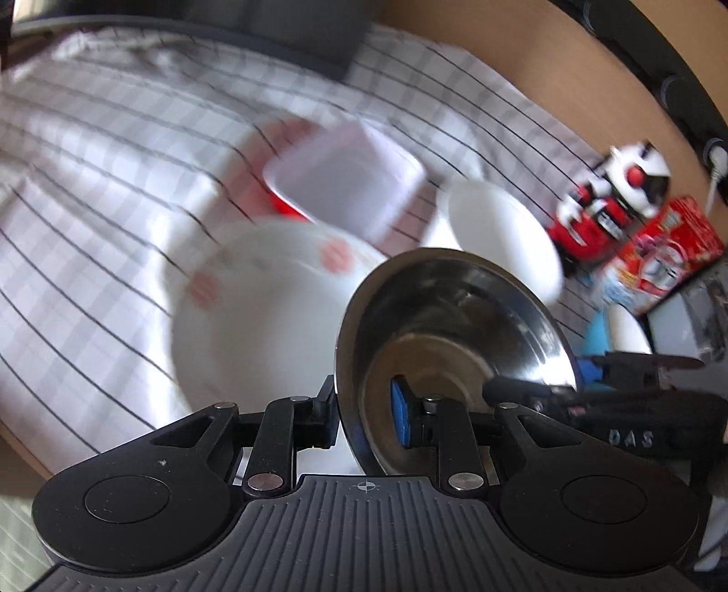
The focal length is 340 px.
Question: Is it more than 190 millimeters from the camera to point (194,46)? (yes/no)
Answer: Yes.

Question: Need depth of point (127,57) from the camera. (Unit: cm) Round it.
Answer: Approx. 31 centimeters.

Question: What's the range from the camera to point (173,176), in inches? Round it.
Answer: Approx. 10 inches.

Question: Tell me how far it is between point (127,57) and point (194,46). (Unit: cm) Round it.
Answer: Approx. 11 centimeters.

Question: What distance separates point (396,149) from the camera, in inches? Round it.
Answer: Approx. 15 inches.

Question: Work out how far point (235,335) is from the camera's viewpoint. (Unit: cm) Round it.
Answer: Approx. 23 centimeters.

